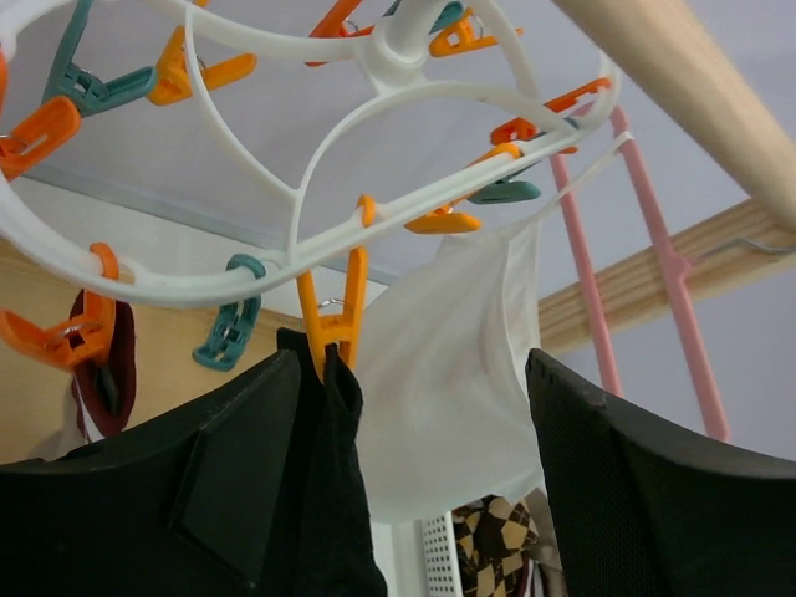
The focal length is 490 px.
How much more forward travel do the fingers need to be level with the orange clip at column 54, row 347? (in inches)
0.6 in.
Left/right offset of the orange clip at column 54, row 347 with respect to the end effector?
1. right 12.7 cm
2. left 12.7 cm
2. left 12.7 cm
